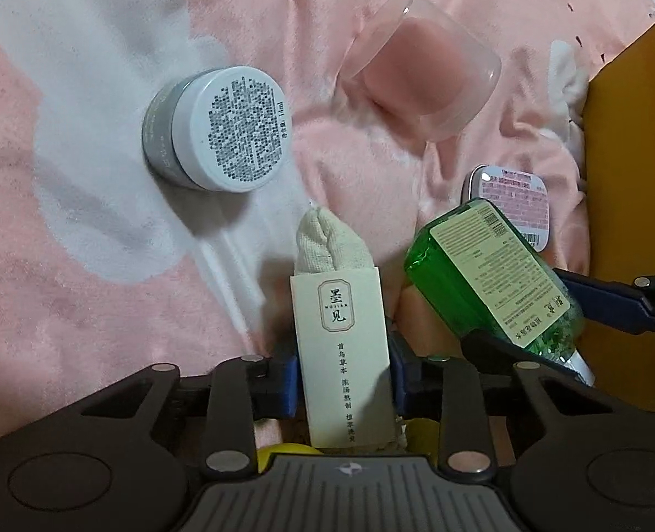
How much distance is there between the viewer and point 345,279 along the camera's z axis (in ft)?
0.404

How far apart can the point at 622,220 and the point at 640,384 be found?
0.335ft

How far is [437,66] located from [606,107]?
0.185 meters

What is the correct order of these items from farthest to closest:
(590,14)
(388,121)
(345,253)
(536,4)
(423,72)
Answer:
1. (590,14)
2. (536,4)
3. (388,121)
4. (423,72)
5. (345,253)

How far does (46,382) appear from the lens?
0.068 m

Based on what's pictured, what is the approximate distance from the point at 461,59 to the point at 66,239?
176mm

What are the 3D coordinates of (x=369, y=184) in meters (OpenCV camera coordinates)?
(0.018, -0.034, 0.171)

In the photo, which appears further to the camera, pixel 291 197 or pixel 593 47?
pixel 593 47

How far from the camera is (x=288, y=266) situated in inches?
6.12

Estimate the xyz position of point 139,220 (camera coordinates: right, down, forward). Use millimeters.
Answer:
(-52, -12, 105)

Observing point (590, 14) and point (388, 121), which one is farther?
point (590, 14)

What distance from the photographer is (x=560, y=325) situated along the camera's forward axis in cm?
14.3

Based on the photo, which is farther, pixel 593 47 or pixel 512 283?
pixel 593 47

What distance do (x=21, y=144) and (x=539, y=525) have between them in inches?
4.71

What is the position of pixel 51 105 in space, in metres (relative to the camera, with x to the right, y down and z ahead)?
(-0.070, -0.038, 0.080)

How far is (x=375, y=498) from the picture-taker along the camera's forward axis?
55mm

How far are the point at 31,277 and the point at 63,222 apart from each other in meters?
0.016

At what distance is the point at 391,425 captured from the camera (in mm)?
114

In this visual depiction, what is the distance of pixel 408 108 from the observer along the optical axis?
182 millimetres

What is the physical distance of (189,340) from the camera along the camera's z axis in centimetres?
10.9

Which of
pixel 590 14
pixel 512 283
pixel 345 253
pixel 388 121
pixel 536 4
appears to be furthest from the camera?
pixel 590 14

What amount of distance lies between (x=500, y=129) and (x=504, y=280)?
12.1cm

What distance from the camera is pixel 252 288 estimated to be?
0.151 metres
